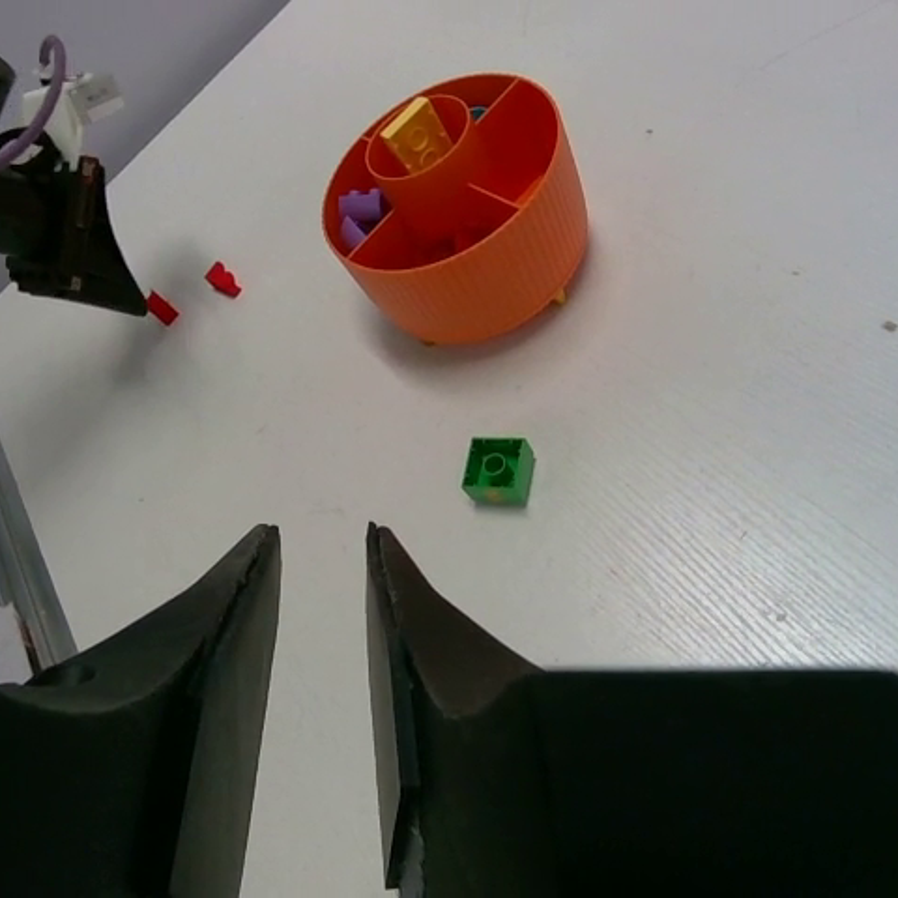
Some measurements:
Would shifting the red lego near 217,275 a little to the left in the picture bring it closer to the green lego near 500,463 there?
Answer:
no
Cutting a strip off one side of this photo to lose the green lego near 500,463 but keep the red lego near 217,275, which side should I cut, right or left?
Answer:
right
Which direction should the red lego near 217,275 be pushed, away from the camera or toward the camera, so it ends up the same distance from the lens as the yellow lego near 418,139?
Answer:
toward the camera
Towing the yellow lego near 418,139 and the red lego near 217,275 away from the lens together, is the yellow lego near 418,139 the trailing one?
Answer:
yes
